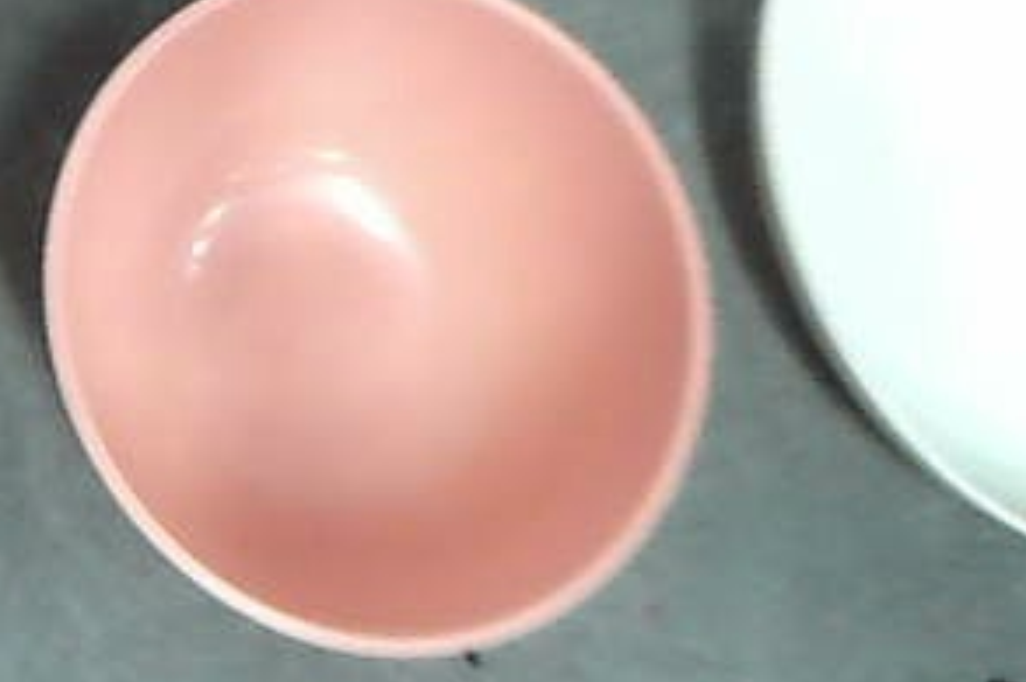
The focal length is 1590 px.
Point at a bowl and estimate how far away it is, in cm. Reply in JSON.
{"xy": [379, 299], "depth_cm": 32.7}
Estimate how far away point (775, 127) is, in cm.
34.8
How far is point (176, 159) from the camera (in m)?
0.290
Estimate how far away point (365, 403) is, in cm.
32.0
